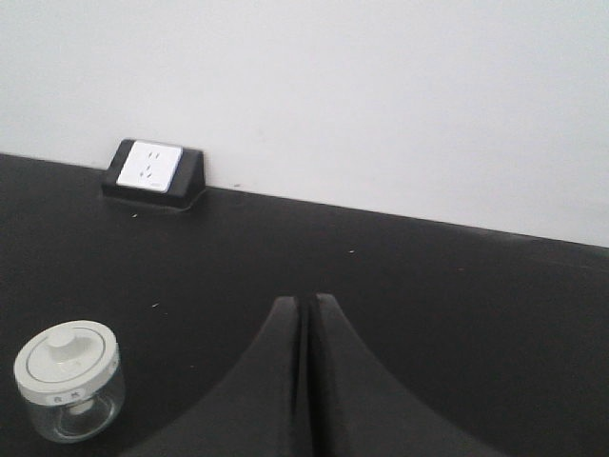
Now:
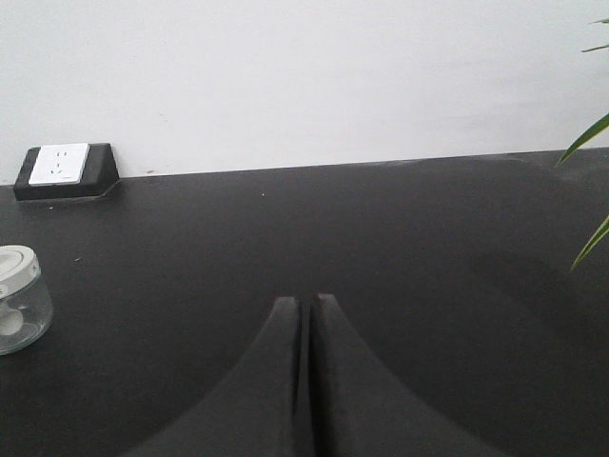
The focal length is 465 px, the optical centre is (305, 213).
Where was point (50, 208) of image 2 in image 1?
[134, 215]
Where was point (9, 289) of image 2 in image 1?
[86, 392]
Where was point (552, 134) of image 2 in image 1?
out of view
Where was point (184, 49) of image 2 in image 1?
[300, 73]
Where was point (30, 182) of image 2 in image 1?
[119, 181]
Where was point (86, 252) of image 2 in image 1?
[164, 295]
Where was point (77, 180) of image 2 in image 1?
[165, 189]
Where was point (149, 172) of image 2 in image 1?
[236, 186]
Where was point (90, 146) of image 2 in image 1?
[184, 151]
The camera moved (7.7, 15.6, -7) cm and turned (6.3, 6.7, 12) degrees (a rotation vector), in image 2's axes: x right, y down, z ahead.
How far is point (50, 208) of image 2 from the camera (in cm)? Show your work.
In image 1: (134, 215)
Lens distortion: small
Corrected for the turn = (134, 215) rotated by (-6.3, -6.7, -12) degrees = (77, 311)
Parallax in y = 311 - 208 = 103 px
Pixels from centre = 311 - 213 = 98 px
Depth = (focal length × move down - pixels from centre × move ahead) / parallax = (465 × 15.6 - 98 × (-7)) / 103 = (7254 - (-686)) / 103 = 7940 / 103 = 77.1 cm
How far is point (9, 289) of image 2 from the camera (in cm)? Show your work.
In image 1: (86, 392)
Lens distortion: small
Corrected for the turn = (86, 392) rotated by (-6.3, -6.7, -12) degrees = (55, 521)
Parallax in y = 521 - 289 = 232 px
Pixels from centre = 521 - 213 = 308 px
Depth = (focal length × move down - pixels from centre × move ahead) / parallax = (465 × 15.6 - 308 × (-7)) / 232 = (7254 - (-2156)) / 232 = 9410 / 232 = 40.6 cm
